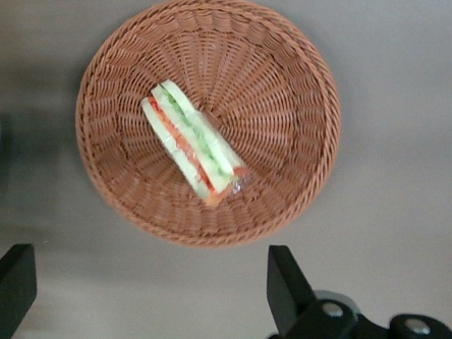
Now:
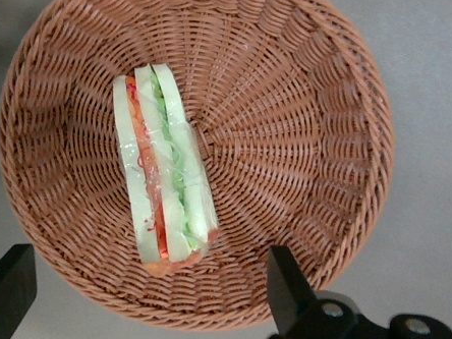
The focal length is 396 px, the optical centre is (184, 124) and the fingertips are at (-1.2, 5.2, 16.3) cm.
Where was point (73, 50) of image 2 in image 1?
[108, 95]
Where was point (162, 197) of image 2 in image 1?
[199, 160]
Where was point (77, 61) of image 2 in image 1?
[113, 100]
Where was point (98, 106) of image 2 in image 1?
[137, 123]
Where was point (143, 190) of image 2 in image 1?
[186, 161]
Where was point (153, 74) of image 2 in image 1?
[163, 89]
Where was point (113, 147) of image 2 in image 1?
[158, 144]
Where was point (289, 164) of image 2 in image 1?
[274, 108]
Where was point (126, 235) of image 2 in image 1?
[191, 197]
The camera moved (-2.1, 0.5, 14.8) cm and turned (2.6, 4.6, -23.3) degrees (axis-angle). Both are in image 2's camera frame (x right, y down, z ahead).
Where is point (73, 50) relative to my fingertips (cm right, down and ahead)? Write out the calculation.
Match in image 1: (108, 95)
Lens distortion: small
Corrected for the turn = (108, 95) rotated by (-2.6, -4.6, 23.3) degrees = (90, 78)
Shift in y = 78 - 50 = 28 px
Pixels from centre = 78 - 124 = -46 px
Depth = (focal length * move down - pixels from centre * move ahead) / shift = (396 * 0.5 - (-46) * 14.8) / 28 = (198 - (-680.8)) / 28 = 878.8 / 28 = 31.4 cm
Right of the camera = (x - centre x) * depth / focal length = (73 - 184) * 31.4 / 396 = -8.8 cm
Down from the camera = (y - centre y) * depth / focal length = (50 - 124) * 31.4 / 396 = -5.9 cm
Offset = (right, down, depth) - fingertips = (-8.8, -5.9, 31.4) - (-1.2, 5.2, 16.3) = (-7.6, -11.1, 15.1) cm
Between the fingers? no
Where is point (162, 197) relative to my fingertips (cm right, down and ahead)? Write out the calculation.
Match in image 1: (199, 160)
Lens distortion: small
Corrected for the turn = (199, 160) rotated by (-2.6, -4.6, 23.3) degrees = (149, 174)
Shift in y = 174 - 197 = -23 px
Pixels from centre = 174 - 124 = 50 px
Depth = (focal length * move down - pixels from centre * move ahead) / shift = (396 * 0.5 - 50 * 14.8) / (-23) = (198 - 740) / (-23) = -542 / (-23) = 23.6 cm
Right of the camera = (x - centre x) * depth / focal length = (162 - 184) * 23.6 / 396 = -1.3 cm
Down from the camera = (y - centre y) * depth / focal length = (197 - 124) * 23.6 / 396 = 4.4 cm
Offset = (right, down, depth) - fingertips = (-1.3, 4.4, 23.6) - (-1.2, 5.2, 16.3) = (-0.1, -0.8, 7.3) cm
Between the fingers? no
